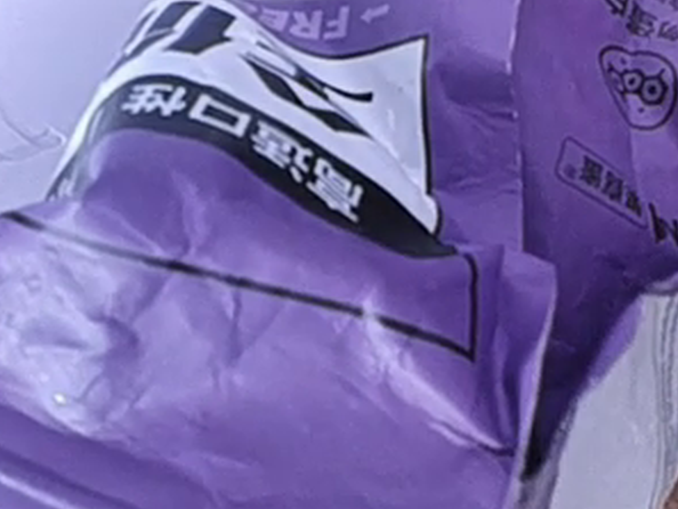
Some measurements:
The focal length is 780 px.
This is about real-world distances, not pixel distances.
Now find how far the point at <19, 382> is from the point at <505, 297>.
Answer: 0.055 m.
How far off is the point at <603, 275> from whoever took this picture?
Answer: 0.117 m.
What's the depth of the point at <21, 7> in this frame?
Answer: 0.455 m.
